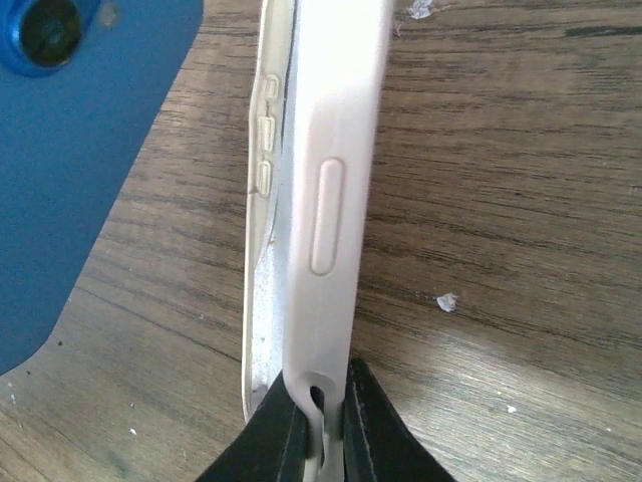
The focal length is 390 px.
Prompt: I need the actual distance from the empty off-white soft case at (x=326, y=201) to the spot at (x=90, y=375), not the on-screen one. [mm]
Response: 213 millimetres

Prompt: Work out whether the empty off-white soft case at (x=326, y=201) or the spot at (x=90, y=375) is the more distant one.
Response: the spot at (x=90, y=375)

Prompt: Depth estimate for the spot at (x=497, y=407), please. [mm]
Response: 114 millimetres

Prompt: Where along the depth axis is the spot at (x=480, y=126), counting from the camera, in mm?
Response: 107 millimetres

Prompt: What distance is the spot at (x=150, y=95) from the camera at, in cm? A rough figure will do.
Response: 12 centimetres

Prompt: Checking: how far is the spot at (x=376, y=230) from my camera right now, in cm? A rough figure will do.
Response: 13 centimetres

